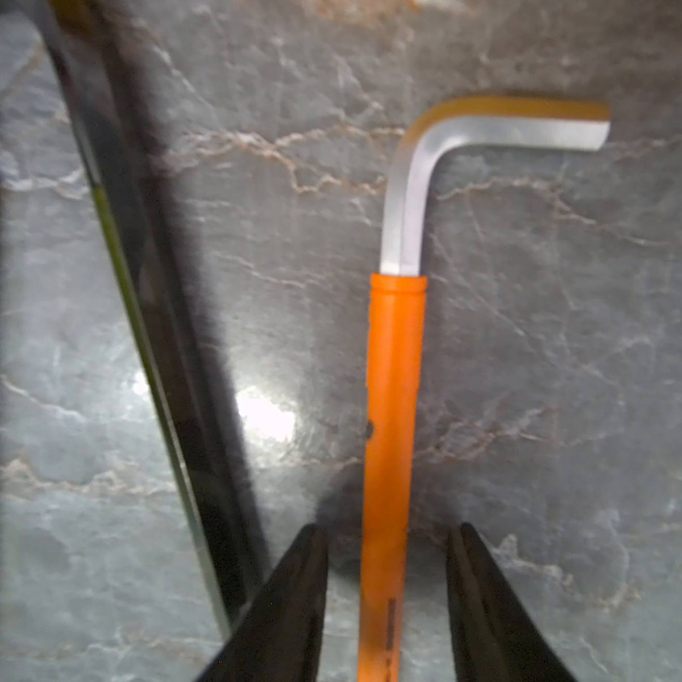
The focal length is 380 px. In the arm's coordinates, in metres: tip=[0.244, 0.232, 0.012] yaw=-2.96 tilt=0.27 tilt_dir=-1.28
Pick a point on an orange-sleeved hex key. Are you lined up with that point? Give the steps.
Orange-sleeved hex key: at (485, 121)
Going straight down, the gripper lands at: (384, 551)
Gap right in the image ≈ 0.019 m
Gap up in the image ≈ 0.090 m
Image right, in the arm's axes = (cos(yaw), sin(yaw)) = (cos(-2.96), sin(-2.96)) = (-0.984, -0.181)
Image up, in the arm's axes = (-sin(yaw), cos(yaw)) = (0.181, -0.984)
Move = gap right × image right + gap up × image up = 0.019 × (-0.984, -0.181) + 0.090 × (0.181, -0.984) = (-0.002, -0.092) m
Target = tip + move = (0.244, 0.232) + (-0.002, -0.092) = (0.242, 0.140) m
Length of the move = √((-0.002)² + (-0.092)²) = 0.092 m
Lined up (within 0.02 m)? 0.092 ≥ 0.02, so no
